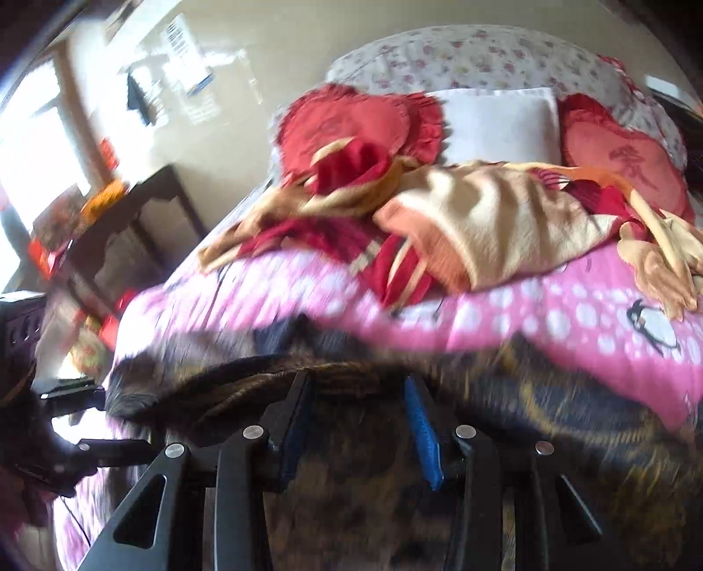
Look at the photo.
which of the dark side table located at (x=132, y=205) and the white pillow located at (x=496, y=123) does the camera see from farther away
=> The dark side table
From the camera, how far is the garment located at (x=548, y=421)?
=> Roughly 8.4 cm
Compute the norm of the vector from the white pillow located at (x=496, y=123) to the dark side table located at (x=132, y=205).
=> Roughly 159.2 cm
I'm trying to figure out if point (x=265, y=173) or point (x=507, y=460) is closer to the camera. Which?
=> Point (x=507, y=460)
Find the depth of point (x=461, y=338).
=> Roughly 15.0 cm
So how far away from us is point (x=218, y=203) in this picture?
=> Roughly 135.8 cm
